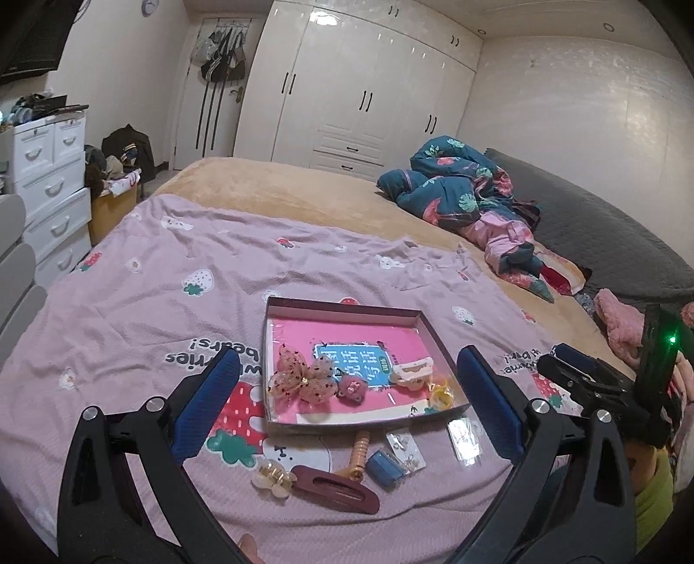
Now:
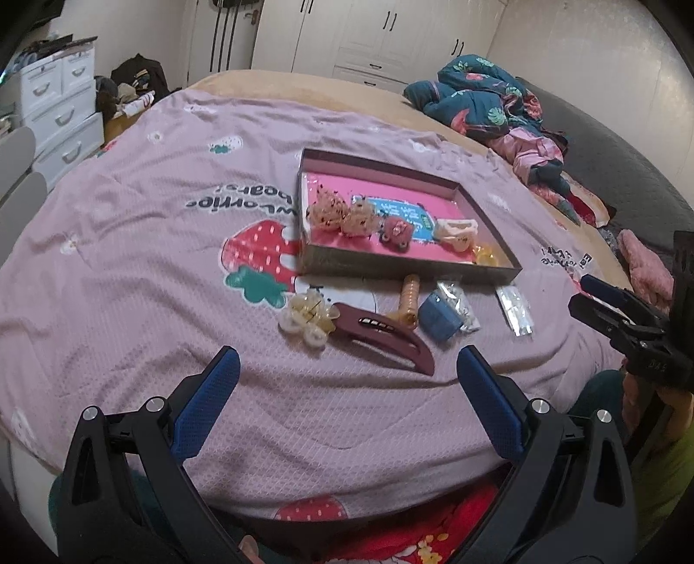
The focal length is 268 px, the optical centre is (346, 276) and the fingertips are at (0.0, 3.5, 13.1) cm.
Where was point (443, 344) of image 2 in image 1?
[388, 487]
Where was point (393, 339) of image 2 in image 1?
[341, 491]
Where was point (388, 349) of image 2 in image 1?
[337, 499]
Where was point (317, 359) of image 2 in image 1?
[282, 506]
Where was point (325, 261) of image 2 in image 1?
[286, 428]
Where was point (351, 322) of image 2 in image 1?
[307, 483]
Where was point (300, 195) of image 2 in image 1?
[265, 349]
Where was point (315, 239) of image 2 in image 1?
[277, 411]
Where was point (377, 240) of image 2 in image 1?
[333, 397]
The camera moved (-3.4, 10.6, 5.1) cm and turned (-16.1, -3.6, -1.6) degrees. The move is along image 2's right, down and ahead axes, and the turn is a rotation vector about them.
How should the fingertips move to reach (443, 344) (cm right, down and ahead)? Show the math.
Same point in image 1: (388, 487)
Lens distortion: large, but it has little effect on this depth
With the camera's turn undone = (388, 487) rotated by (16.1, 3.6, 1.6) degrees = (394, 387)
Parallax in x = 394 - 443 = -49 px
Pixels from centre = 394 - 346 = 48 px
Depth = (focal length * move right - pixels from centre * move ahead) / parallax = (268 * (-3.4) - 48 * 5.1) / (-49) = (-911.2 - 244.8) / (-49) = -1156 / (-49) = 23.6 cm
Right of the camera: about 9.2 cm
Down from the camera: about 6.5 cm
From the fingertips = (right, down, depth) - fingertips = (9.2, 6.5, 23.6) - (0.0, 3.5, 13.1) = (9.2, 3.0, 10.5) cm
Would the fingertips close on that exact spot? no
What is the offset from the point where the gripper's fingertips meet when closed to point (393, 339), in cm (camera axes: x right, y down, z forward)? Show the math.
Same point in image 1: (341, 491)
Lens distortion: too large to triangulate
Depth: about 21.6 cm
Right of the camera: about 3.9 cm
Down from the camera: about 5.2 cm
From the fingertips = (right, down, depth) - fingertips = (3.9, 5.2, 21.6) - (0.0, 3.5, 13.1) = (3.9, 1.7, 8.5) cm
Would the fingertips close on that exact spot? no
